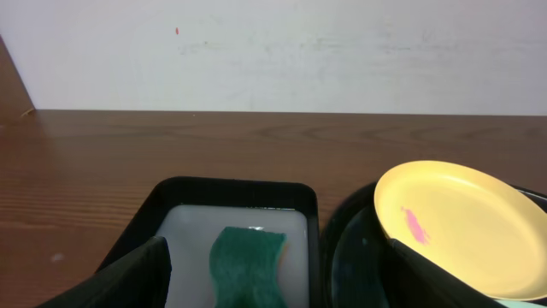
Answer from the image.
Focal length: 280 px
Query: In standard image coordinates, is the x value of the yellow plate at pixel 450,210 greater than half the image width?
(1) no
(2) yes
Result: (2)
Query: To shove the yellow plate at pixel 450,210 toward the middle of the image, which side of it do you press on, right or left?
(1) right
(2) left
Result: (1)
